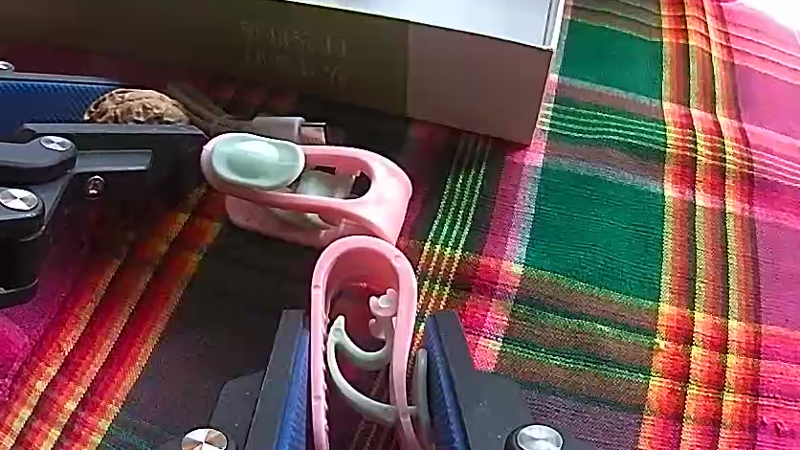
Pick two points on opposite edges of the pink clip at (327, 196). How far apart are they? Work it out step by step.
Physical size ~ 4.6 cm
Edges: (210, 183), (406, 206)
Size in pixels = sqrt((406 - 210)**2 + (206 - 183)**2) = 197 px
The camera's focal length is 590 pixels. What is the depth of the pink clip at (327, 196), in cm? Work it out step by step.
Distance from the camera = focal length * physical size / size in pixels = 590 * 4.6 / 197 = 13.8 cm
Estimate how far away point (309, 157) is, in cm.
13.7
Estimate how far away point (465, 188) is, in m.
0.155
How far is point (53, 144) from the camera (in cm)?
10.9
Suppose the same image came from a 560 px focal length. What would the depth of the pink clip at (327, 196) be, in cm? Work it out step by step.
Distance from the camera = focal length * physical size / size in pixels = 560 * 4.6 / 197 = 13.1 cm
